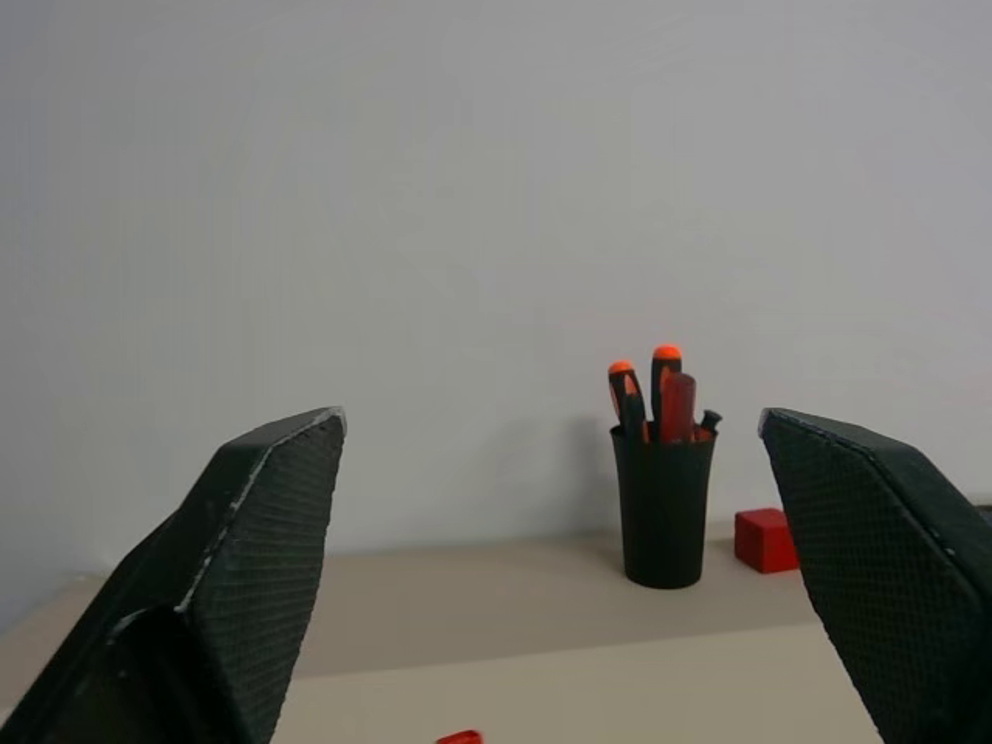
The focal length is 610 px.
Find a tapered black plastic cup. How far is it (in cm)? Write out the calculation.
Location: (676, 561)
Endpoints: (622, 506), (706, 514)
Size in pixels = sqrt((706 - 622)**2 + (514 - 506)**2) = 84 px
Actual size ~ 6.5 cm
Distance from the camera = focal length * actual size / size in pixels = 610 * 6.5 / 84 = 47.2 cm
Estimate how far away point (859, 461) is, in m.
0.075
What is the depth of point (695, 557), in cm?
47.6
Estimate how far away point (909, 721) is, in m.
0.067
